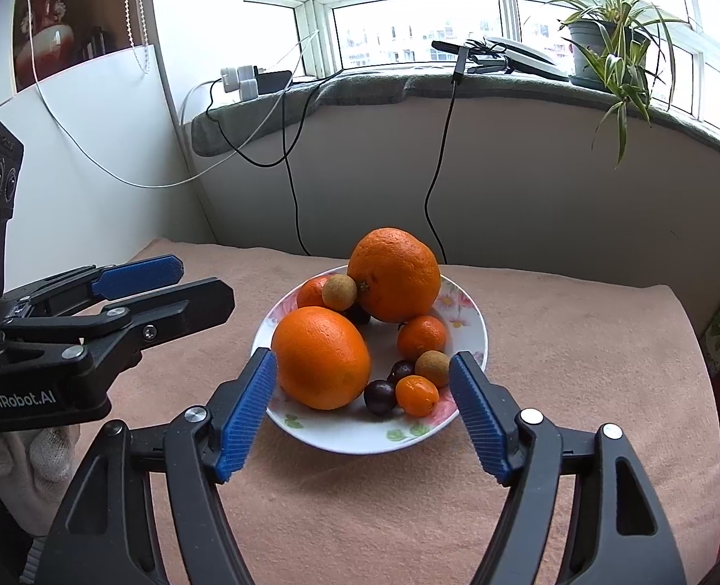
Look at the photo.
Point (x=209, y=229) is at a depth of 63.6 centimeters.
The camera is separated from point (x=243, y=79) by 42.0 centimeters.
From the camera's viewpoint, the farther of point (x=532, y=265) and point (x=260, y=319) is point (x=532, y=265).
Looking at point (x=164, y=483) and point (x=579, y=205), the camera sits closer to point (x=164, y=483).
Point (x=618, y=274) and point (x=164, y=483) are 64.5 centimeters apart.
